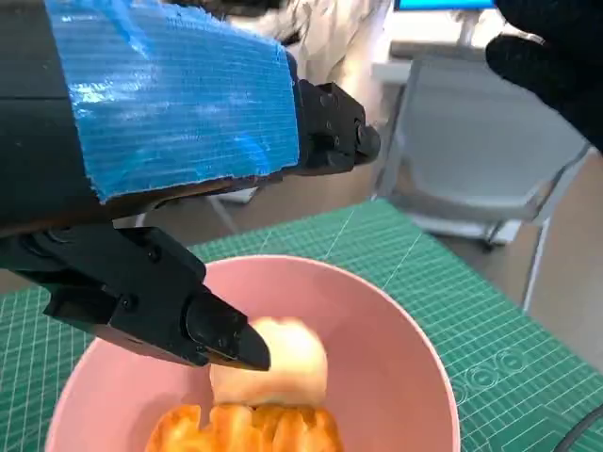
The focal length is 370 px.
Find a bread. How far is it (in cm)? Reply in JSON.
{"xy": [237, 427], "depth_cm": 19.8}
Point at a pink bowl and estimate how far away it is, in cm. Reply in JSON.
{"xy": [390, 399], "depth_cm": 22.2}
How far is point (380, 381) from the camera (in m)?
0.23
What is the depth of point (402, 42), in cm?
98.3
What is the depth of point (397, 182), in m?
1.06
